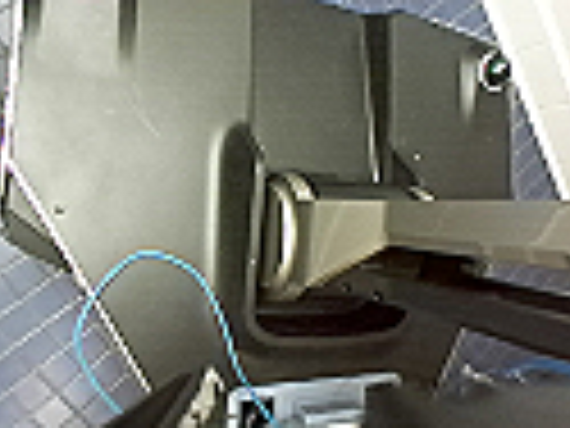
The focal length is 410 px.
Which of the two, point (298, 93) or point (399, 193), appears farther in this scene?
point (298, 93)

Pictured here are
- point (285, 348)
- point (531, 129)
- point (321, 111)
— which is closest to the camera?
point (285, 348)

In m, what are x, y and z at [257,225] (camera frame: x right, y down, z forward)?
(-0.026, 0.011, 0.388)

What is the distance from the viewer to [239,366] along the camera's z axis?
16.05 inches

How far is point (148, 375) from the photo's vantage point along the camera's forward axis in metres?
0.37

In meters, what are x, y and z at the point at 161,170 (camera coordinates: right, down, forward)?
(-0.120, -0.042, 0.390)

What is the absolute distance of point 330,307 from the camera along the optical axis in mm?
502

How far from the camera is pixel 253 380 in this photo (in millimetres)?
415

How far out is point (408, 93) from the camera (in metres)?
0.55

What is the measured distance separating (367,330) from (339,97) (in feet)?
0.96

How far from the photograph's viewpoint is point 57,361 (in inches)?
24.67

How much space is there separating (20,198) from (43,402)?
1.470ft

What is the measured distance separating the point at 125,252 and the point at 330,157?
0.28 meters

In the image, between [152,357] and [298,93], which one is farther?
[298,93]

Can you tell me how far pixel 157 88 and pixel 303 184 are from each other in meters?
0.17

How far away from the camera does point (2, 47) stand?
587 mm

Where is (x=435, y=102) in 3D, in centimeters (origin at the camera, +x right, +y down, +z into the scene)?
(19.9, -14.9, 56.4)

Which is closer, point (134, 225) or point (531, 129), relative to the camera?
point (134, 225)

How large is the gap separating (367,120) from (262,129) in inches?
6.09

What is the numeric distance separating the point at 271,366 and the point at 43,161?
0.30 metres

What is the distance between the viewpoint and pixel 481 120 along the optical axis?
59.8 centimetres

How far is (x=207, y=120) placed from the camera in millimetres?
415

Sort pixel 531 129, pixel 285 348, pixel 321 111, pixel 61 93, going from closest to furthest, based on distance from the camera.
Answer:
pixel 61 93
pixel 285 348
pixel 321 111
pixel 531 129
